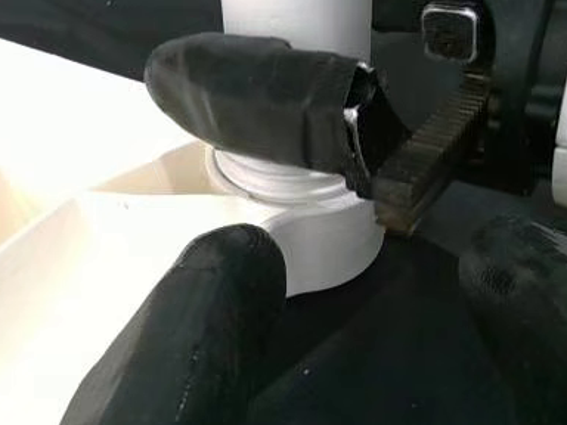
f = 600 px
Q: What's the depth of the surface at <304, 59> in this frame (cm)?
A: 10.7 cm
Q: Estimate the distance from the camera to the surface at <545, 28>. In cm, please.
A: 10.7 cm
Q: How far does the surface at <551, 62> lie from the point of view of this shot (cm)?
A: 10.7 cm
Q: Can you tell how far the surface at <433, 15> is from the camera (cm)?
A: 11.6 cm
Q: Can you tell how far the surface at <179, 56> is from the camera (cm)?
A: 12.1 cm
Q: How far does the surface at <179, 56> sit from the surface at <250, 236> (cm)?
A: 4.2 cm
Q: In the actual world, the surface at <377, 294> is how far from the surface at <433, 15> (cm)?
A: 8.2 cm
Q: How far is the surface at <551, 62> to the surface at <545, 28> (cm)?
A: 0.6 cm
